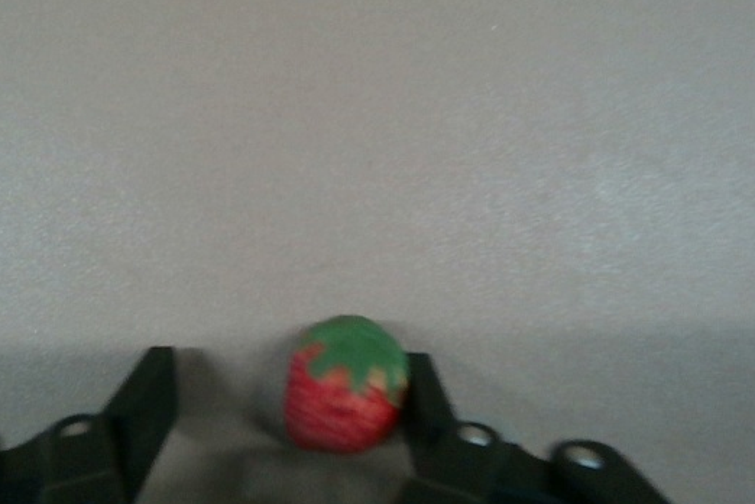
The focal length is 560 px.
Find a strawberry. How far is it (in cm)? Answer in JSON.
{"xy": [349, 368], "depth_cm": 13.2}
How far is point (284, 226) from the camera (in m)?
0.162
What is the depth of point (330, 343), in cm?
13.6
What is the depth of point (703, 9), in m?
0.172
